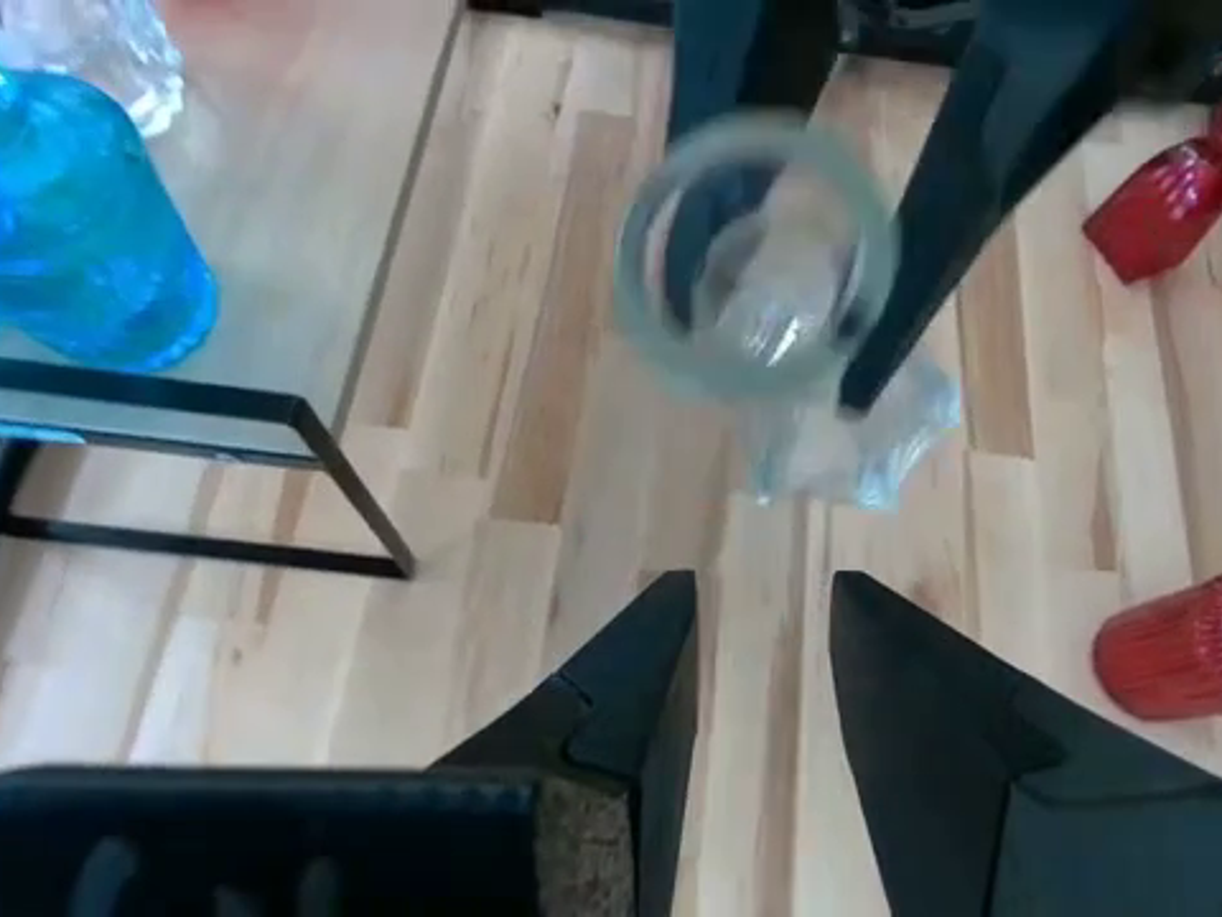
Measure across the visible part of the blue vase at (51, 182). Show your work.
Actual size ≈ 7.6 cm
Edges: (23, 330), (71, 80)
Apparent size = √((71 - 23)² + (330 - 80)²) = 255 px
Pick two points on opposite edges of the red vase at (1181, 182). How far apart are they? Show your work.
Actual size ≈ 5.2 cm
Edges: (1157, 155), (1215, 220)
Apparent size = √((1215 - 1157)² + (220 - 155)²) = 87 px
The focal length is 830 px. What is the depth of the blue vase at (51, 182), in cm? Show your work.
Distance from the camera = focal length · actual size / apparent size = 830 · 7.6 / 255 = 24.7 cm
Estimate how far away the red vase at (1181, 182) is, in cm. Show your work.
Distance from the camera = focal length · actual size / apparent size = 830 · 5.2 / 87 = 49.6 cm
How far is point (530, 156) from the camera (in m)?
0.53
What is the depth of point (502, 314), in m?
0.48
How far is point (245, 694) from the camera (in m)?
0.39
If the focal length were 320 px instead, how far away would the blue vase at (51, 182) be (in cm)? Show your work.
Distance from the camera = focal length · actual size / apparent size = 320 · 7.6 / 255 = 9.5 cm
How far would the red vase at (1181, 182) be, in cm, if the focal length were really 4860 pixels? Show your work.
Distance from the camera = focal length · actual size / apparent size = 4860 · 5.2 / 87 = 290.5 cm
